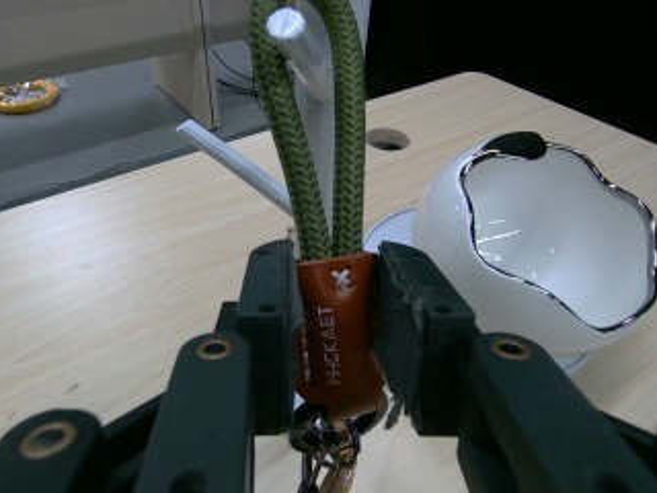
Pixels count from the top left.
Distance from camera: which is greater, the point at (409, 325) or the point at (610, 150)?
The point at (610, 150)
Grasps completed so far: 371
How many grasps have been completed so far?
371 grasps
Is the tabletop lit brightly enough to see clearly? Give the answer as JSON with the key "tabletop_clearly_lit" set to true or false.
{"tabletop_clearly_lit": true}
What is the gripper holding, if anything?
A keychain with a green cord
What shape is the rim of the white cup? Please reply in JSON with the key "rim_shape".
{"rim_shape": "wavy"}
Work out how far the point at (70, 374) is from the keychain strap at (333, 331). Roughly is fine.
Approx. 23 cm
Need the farther of the point at (612, 335) and the keychain strap at (333, 331) from the camera.
The point at (612, 335)
